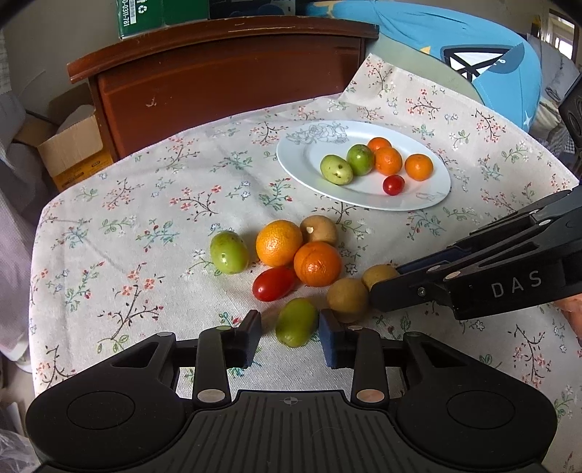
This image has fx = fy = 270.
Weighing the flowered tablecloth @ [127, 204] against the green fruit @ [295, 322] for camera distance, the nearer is the green fruit.
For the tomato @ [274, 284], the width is 21 millimeters.
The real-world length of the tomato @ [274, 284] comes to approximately 31 millimeters.
